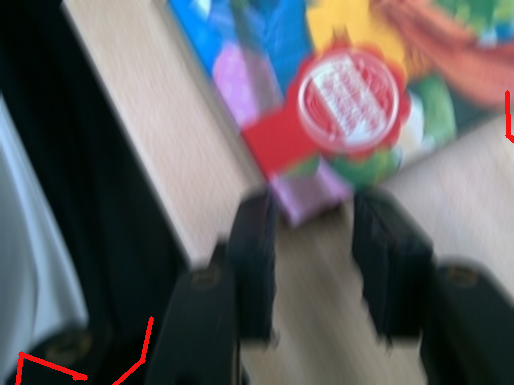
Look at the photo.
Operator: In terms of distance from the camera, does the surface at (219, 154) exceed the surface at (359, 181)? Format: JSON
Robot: {"estimate": true}
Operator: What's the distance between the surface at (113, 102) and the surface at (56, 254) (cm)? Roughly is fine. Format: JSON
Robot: {"estimate_cm": 9}
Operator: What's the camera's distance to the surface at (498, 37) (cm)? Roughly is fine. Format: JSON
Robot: {"estimate_cm": 10}
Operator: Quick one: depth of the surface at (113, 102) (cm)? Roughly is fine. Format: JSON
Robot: {"estimate_cm": 12}
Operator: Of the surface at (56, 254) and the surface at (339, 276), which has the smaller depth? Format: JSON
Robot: {"estimate": "surface at (339, 276)"}
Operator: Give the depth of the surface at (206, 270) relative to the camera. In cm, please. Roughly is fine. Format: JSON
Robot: {"estimate_cm": 7}
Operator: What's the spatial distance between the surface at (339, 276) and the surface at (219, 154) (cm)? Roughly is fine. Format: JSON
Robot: {"estimate_cm": 6}
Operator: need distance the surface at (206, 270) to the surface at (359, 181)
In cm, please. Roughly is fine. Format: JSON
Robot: {"estimate_cm": 5}
